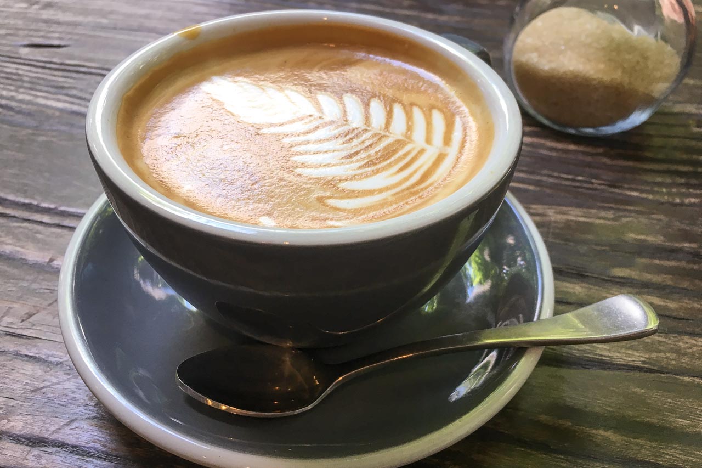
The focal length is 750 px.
The estimate for the length of the metal spoon is 13 centimeters.
The longest measurement of the saucer at [353, 416] is around 13 centimeters.
The breadth of the dark grey cup at [304, 260] is about 9 centimeters.
